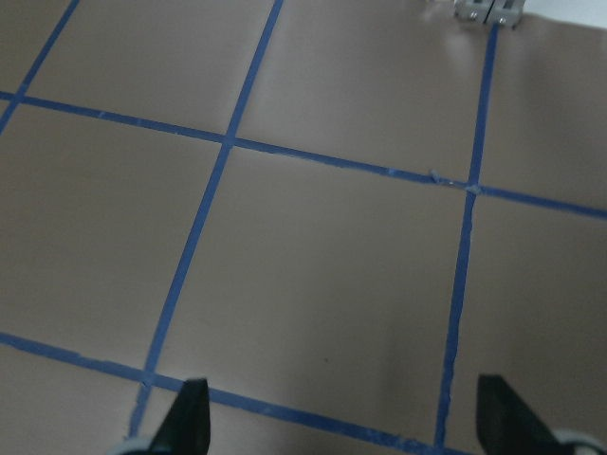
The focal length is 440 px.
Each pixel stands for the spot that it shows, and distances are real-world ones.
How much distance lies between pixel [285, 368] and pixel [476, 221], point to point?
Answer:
around 22.0 cm
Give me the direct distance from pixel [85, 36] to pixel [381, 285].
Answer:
around 43.4 cm
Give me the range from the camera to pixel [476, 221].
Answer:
around 41.2 cm
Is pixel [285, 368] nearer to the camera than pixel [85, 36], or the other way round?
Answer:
pixel [285, 368]
